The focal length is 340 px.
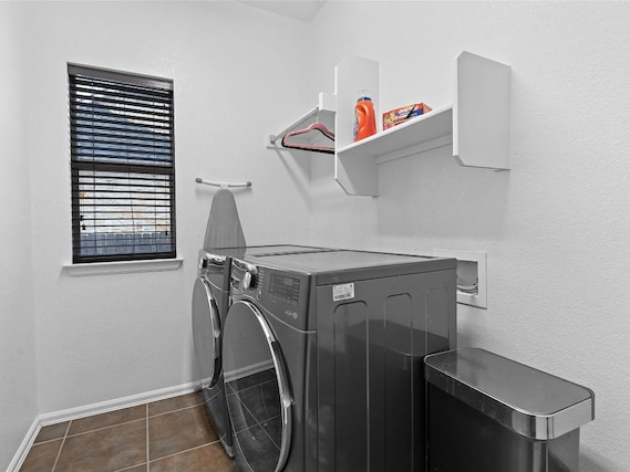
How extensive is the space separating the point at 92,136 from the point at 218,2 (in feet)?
4.00

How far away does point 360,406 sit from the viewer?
3.21ft

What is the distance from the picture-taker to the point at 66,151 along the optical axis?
191cm

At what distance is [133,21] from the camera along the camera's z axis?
2053 mm

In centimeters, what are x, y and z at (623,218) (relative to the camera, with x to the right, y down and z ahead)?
(79, -5, 91)

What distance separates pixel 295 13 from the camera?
2.48 metres

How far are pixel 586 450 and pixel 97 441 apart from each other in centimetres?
207

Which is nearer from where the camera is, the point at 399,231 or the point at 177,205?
the point at 399,231

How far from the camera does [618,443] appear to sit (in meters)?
0.93

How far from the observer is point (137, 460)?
1593 mm

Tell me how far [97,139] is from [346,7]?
66.8 inches

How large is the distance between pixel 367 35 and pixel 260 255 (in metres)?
1.36

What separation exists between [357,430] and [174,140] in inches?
76.6

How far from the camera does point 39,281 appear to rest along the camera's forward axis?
1.85m

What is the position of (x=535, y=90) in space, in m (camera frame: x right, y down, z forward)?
(0.69, -0.46, 1.11)

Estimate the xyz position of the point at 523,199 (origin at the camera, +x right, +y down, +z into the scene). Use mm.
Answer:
(672, -118, 1145)

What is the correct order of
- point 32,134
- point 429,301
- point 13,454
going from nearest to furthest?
point 429,301 < point 13,454 < point 32,134

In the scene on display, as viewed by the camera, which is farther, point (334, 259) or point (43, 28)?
point (43, 28)

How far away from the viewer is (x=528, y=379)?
95 centimetres

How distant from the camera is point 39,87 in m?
1.84

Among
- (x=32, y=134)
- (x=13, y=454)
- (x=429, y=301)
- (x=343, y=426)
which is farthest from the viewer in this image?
(x=32, y=134)

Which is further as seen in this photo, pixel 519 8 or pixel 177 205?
pixel 177 205

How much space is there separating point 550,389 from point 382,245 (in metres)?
1.02
